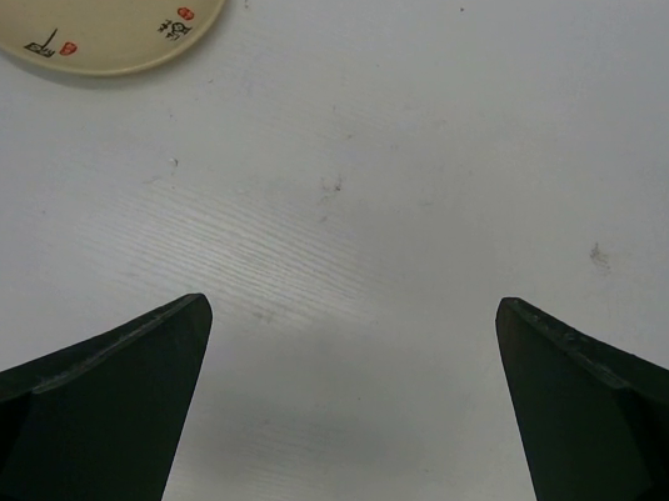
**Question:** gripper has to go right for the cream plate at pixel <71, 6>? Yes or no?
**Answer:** no

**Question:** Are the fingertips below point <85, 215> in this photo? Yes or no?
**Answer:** yes

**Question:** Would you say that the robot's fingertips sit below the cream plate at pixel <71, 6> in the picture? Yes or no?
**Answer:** yes

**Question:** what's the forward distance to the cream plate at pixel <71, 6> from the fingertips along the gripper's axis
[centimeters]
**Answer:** around 19.8 cm

